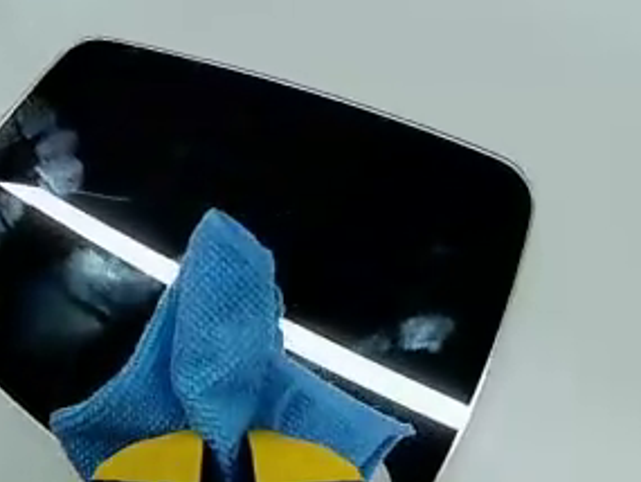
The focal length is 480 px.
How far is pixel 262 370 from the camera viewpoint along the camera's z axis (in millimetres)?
107

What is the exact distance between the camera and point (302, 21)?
0.220m

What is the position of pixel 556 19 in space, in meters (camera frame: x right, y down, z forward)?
(0.144, -0.119, 0.226)

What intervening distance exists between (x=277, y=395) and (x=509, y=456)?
8.1cm

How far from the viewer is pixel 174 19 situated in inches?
8.88

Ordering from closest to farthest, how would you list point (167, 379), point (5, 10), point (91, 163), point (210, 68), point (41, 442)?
point (167, 379), point (41, 442), point (91, 163), point (210, 68), point (5, 10)

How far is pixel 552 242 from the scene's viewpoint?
0.538 ft

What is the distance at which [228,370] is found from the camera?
101mm

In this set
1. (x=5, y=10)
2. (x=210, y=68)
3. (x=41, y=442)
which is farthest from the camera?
(x=5, y=10)

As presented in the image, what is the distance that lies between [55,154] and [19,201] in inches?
1.07

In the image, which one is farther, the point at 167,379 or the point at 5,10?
the point at 5,10

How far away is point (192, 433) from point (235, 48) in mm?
178

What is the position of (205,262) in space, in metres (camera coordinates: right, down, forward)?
(-0.027, 0.005, 0.111)

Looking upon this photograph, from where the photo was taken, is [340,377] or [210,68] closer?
[340,377]

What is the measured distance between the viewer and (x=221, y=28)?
0.220 metres

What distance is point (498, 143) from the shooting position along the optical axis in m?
0.185

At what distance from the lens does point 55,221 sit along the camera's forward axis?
16.5 cm

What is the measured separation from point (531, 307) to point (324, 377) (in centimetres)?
7.6

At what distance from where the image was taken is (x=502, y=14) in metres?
0.225

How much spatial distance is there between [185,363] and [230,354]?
0.010 metres

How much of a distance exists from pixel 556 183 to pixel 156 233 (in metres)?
0.158

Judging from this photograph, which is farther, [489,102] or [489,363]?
[489,102]

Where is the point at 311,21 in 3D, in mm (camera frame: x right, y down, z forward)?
(0, -109, 220)
